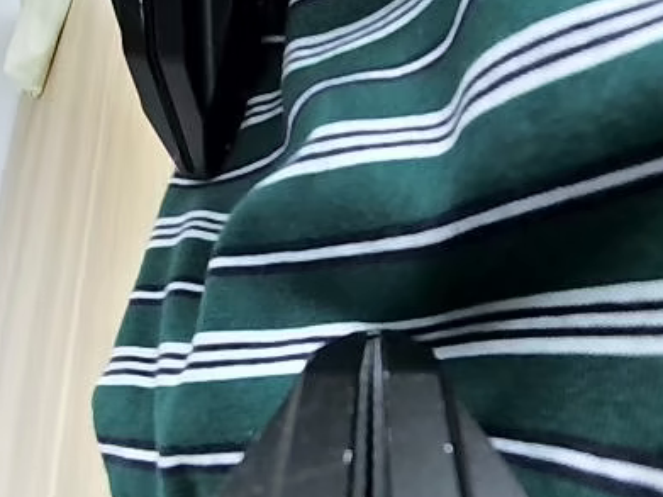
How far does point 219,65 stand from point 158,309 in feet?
0.22

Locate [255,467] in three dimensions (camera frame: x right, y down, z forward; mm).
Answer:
(-9, 26, 60)

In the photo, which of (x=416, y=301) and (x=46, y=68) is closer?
(x=416, y=301)

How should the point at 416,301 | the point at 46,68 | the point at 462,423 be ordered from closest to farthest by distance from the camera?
1. the point at 462,423
2. the point at 416,301
3. the point at 46,68

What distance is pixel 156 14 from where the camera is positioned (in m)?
0.14

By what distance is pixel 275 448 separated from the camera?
62mm

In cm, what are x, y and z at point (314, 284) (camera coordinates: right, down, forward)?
(-0.3, 0.7, 9.9)

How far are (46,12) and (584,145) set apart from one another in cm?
69.5

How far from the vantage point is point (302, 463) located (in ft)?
0.20

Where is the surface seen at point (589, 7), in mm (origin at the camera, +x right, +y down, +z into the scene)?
(38, -35, 76)

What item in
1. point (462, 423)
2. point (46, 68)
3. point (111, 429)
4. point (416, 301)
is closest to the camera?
point (462, 423)

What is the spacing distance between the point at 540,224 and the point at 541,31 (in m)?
0.03

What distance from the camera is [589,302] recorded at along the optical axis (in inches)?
2.89

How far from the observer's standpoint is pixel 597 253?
0.240ft

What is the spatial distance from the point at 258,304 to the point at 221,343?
0.01 m

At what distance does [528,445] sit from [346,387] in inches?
1.13

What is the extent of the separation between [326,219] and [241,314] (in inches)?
1.02

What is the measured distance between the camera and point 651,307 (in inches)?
2.67

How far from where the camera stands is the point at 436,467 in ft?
0.19

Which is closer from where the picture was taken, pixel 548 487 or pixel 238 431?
pixel 548 487

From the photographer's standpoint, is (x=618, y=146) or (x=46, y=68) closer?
(x=618, y=146)

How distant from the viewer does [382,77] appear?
11.0cm

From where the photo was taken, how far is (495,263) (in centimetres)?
8.3
